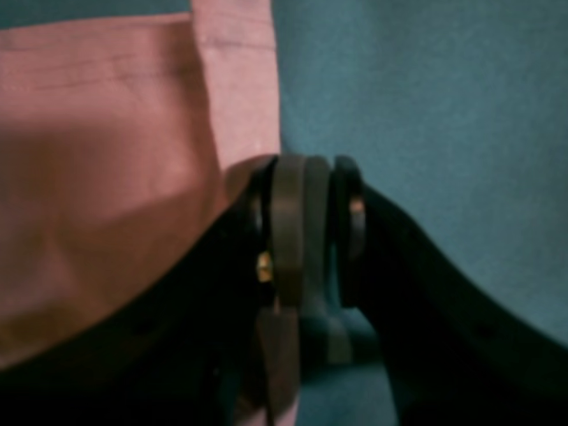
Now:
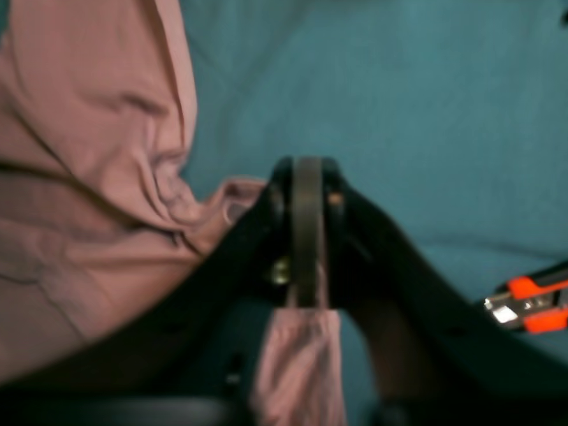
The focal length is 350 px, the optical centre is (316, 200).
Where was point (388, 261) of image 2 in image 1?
on the gripper
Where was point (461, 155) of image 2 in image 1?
out of view
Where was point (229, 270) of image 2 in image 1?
on the gripper
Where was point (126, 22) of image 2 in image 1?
[140, 176]
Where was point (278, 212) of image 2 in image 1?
on the gripper
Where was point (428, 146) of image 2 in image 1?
out of view
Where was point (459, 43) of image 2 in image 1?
out of view
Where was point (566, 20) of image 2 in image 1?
out of view
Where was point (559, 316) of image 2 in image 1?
out of view
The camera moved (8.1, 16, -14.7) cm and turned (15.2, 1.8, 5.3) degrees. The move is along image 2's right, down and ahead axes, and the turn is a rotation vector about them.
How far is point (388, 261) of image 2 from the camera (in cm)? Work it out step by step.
Match in image 1: it moves with the camera, so can't triangulate
Depth by eye ≈ 7.3 cm
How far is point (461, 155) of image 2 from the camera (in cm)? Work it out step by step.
Match in image 1: out of view, so can't triangulate
Depth by eye ≈ 22.0 cm
